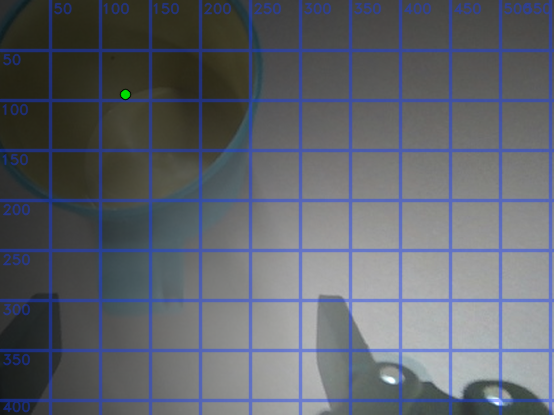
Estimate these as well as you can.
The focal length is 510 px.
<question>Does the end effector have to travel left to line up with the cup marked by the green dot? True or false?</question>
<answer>true</answer>
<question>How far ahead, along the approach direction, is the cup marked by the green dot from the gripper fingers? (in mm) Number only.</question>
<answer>81</answer>
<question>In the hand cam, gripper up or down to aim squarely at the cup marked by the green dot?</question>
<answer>up</answer>
